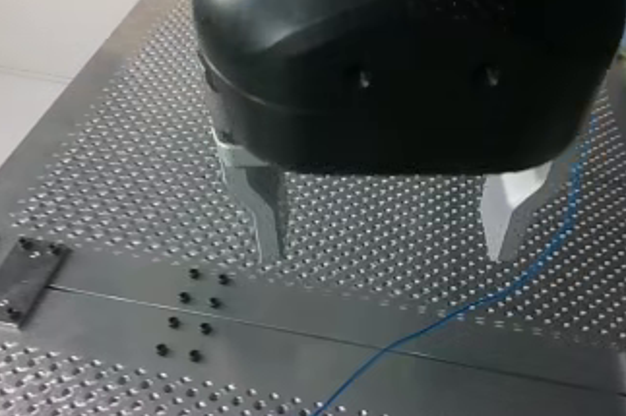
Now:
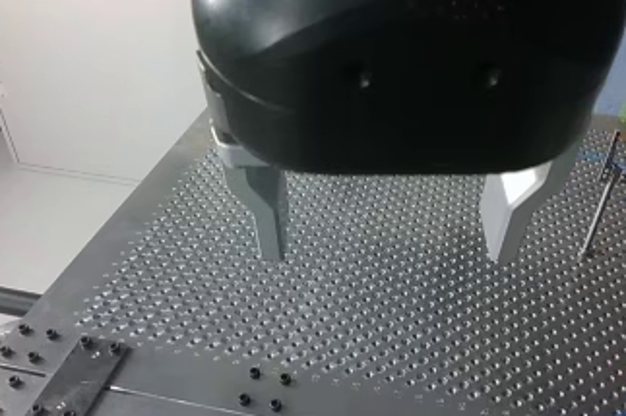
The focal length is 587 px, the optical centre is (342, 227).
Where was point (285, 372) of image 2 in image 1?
[223, 273]
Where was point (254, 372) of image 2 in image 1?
[193, 272]
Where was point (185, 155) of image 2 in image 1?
[117, 54]
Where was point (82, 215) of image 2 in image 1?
[4, 112]
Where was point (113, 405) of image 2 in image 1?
[55, 302]
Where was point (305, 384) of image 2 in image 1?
[243, 284]
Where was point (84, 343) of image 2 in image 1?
[22, 244]
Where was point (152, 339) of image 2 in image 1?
[90, 241]
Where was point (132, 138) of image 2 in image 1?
[55, 29]
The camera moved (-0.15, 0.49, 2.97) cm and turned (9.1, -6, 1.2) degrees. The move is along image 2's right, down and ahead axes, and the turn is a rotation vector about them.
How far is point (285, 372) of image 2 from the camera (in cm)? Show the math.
Same point in image 1: (223, 273)
Lens distortion: small
With the camera's turn undone = (223, 273) rotated by (-9.1, 6, -1.2) degrees = (286, 369)
Shift in y = 369 - 372 = -3 px, too small to triangulate
Depth by eye: about 57.0 cm
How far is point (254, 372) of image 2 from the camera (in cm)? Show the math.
Same point in image 1: (193, 272)
Lens distortion: small
With the camera's turn undone = (193, 272) rotated by (-9.1, 6, -1.2) degrees = (256, 368)
Shift in y = 368 - 372 = -4 px, too small to triangulate
Depth by eye: about 56.8 cm
